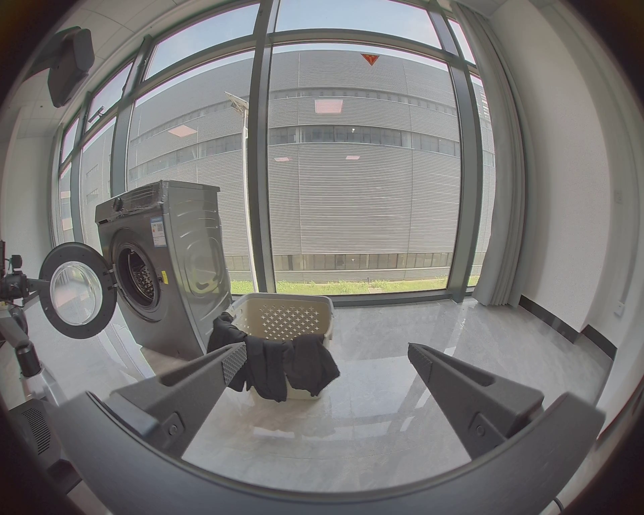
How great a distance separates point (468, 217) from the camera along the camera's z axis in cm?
102.2

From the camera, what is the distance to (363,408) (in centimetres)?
51.5

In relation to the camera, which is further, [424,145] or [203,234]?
[424,145]

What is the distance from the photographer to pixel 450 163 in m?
1.016

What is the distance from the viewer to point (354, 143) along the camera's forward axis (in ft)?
3.254

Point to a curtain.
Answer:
(499, 202)

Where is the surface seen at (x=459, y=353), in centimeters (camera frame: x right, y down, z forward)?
(72.0, 50.7, 69.8)

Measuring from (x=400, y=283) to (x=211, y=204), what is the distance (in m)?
1.358

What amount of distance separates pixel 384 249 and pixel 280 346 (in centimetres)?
98.3

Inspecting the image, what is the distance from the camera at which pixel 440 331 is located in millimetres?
888

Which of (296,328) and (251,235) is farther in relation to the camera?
(251,235)

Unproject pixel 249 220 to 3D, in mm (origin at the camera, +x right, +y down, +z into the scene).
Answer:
(-432, -221, 980)

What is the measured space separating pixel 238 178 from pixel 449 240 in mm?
1623

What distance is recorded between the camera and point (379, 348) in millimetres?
825

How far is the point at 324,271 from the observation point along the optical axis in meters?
1.243

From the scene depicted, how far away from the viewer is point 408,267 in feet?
4.079

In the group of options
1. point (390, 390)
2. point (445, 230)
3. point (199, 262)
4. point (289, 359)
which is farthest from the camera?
point (445, 230)

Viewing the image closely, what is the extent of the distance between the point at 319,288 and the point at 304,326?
1.854 ft
